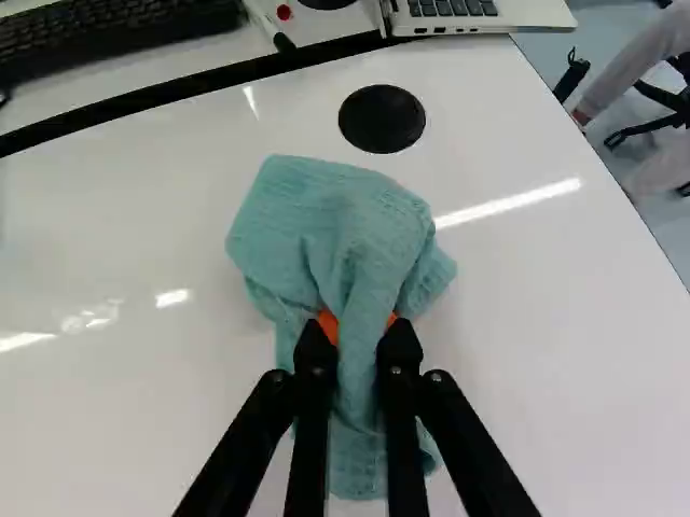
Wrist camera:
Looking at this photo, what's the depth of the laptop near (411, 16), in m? 0.285 meters
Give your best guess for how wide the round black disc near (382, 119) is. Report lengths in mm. 89 millimeters
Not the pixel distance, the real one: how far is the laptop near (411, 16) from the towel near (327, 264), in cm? 32.4 centimeters
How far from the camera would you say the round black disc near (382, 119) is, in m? 0.266 meters
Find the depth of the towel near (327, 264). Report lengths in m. 0.148 meters
